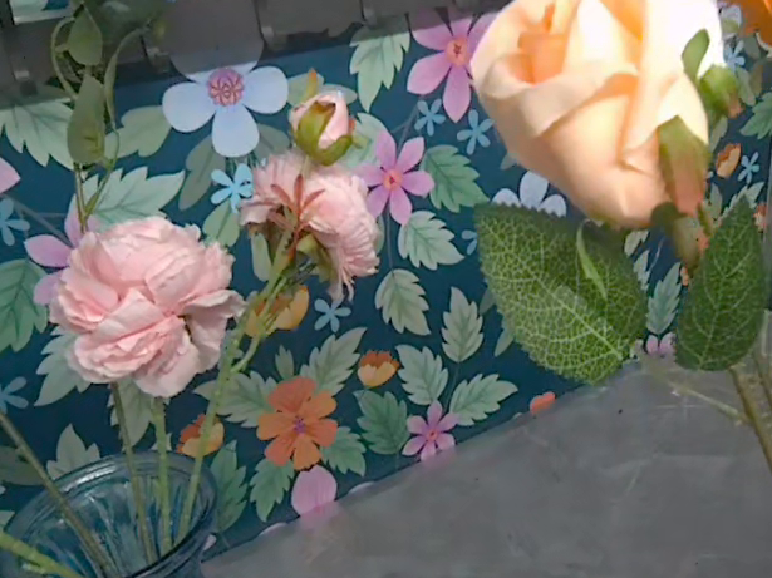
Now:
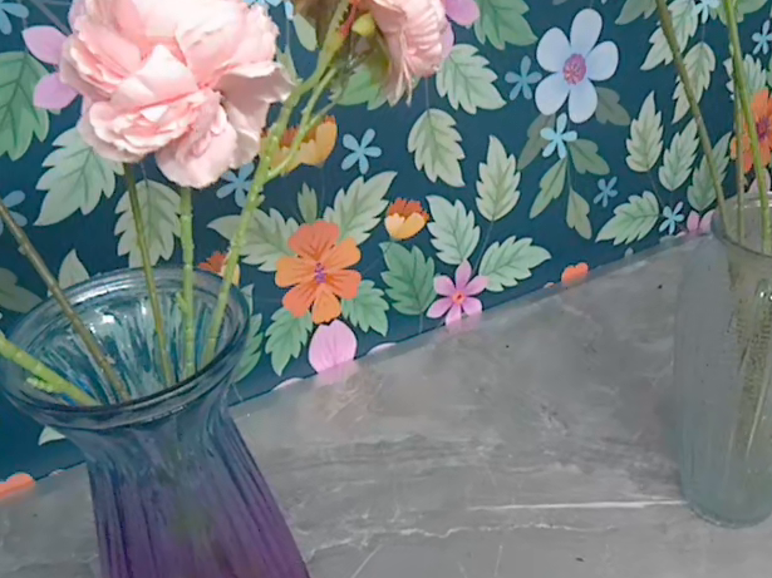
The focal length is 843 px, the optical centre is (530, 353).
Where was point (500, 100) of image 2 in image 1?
[458, 256]
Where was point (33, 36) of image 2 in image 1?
[33, 245]
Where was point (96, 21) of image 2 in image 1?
[80, 272]
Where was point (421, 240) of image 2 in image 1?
[392, 385]
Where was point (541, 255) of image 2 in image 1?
[508, 388]
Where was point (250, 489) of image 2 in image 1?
out of view
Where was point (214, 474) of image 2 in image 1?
out of view
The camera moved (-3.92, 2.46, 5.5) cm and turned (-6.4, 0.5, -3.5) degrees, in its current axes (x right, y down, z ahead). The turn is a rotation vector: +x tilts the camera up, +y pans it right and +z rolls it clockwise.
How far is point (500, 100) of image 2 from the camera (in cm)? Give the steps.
In image 1: (458, 256)
Lens distortion: small, but non-square pixels can throw off triangulation
Depth by eye: about 69.7 cm
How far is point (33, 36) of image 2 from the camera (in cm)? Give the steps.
In image 1: (33, 245)
Lens distortion: small, but non-square pixels can throw off triangulation
Depth by eye: about 49.6 cm
